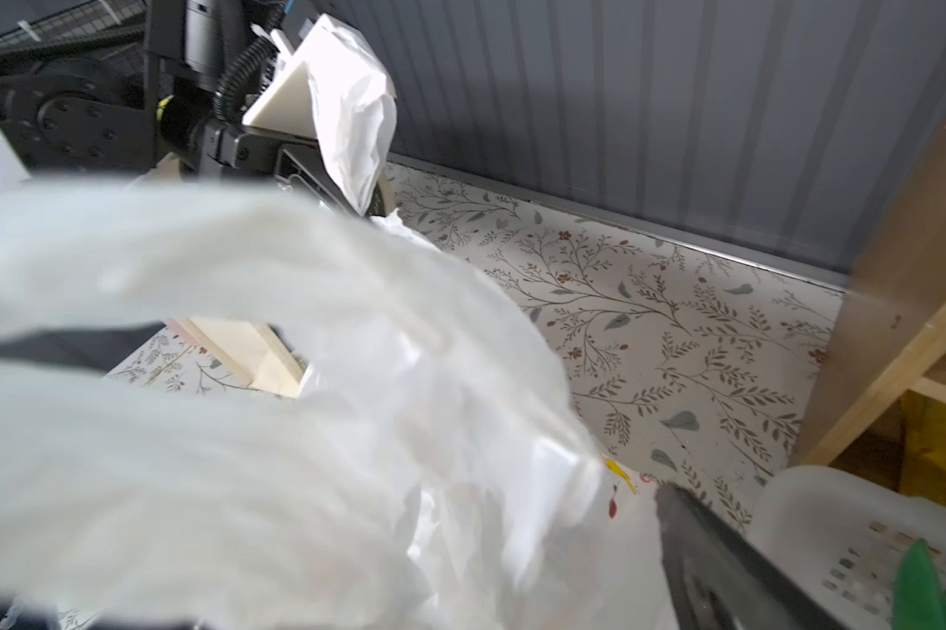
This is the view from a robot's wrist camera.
Question: How far must the end effector move forward until its tips are level with the white basket located at (836, 528) (mm)? Reply in plain English.
Answer: The forward distance from the fingertips along the gripper's axis to the white basket located at (836, 528) is 87 mm.

Question: How far must the arm move sideways so the gripper is aligned with the white basket located at (836, 528) (mm)? Reply in plain English.
Answer: Measured sideways from the fingers, the position of the white basket located at (836, 528) is 217 mm right.

